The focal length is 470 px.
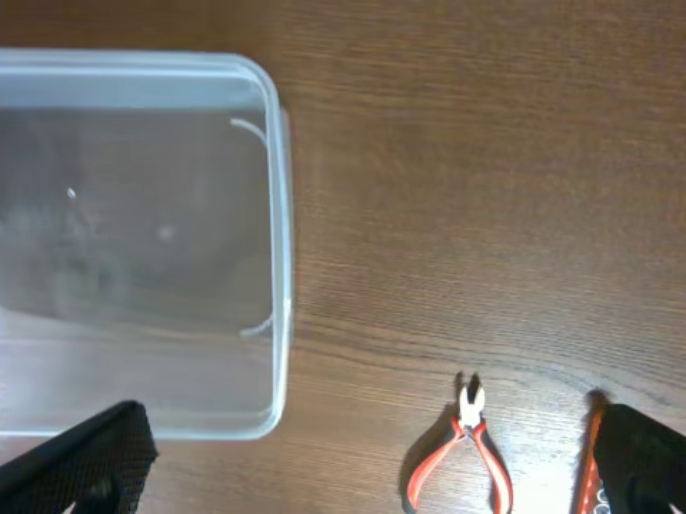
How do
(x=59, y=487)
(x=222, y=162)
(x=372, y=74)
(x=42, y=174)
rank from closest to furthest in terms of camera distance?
(x=59, y=487) < (x=372, y=74) < (x=222, y=162) < (x=42, y=174)

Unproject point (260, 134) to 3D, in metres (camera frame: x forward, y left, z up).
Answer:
(0.310, 0.054, 0.081)

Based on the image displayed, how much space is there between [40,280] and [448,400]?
31.0cm

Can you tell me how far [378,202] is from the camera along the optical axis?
306 millimetres

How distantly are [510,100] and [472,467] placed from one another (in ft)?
0.83

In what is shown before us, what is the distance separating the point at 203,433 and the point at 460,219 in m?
0.25

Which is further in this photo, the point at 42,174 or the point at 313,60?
the point at 42,174

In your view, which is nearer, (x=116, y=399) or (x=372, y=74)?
(x=372, y=74)

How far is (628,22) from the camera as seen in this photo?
0.27 meters

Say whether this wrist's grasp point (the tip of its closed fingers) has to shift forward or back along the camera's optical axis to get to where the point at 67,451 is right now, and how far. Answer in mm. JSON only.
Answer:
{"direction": "back", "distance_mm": 21}

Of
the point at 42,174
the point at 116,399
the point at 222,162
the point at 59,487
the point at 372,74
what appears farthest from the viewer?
the point at 116,399

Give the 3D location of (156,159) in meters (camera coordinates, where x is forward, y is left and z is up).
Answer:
(0.323, 0.127, 0.067)

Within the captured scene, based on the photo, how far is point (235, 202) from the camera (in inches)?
12.60

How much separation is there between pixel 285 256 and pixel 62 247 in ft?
0.54

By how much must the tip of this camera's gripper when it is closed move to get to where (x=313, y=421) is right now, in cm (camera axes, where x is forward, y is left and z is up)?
(24.6, 2.6, -8.6)

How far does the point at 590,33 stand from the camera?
0.882ft

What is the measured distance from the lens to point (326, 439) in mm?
342

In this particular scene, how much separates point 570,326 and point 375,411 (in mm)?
148

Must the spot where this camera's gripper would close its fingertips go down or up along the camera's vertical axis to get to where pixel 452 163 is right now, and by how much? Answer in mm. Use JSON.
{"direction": "up", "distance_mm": 95}

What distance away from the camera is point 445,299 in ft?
1.02

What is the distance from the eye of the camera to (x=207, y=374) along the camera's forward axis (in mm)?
347

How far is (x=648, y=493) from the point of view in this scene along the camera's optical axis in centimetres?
7.6

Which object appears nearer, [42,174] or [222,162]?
[222,162]

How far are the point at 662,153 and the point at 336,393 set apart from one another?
26.6 cm

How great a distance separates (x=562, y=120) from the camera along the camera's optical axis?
280mm

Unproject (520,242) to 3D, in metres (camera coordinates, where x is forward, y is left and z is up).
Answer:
(0.296, -0.116, 0.010)

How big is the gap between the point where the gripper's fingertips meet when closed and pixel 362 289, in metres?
0.22
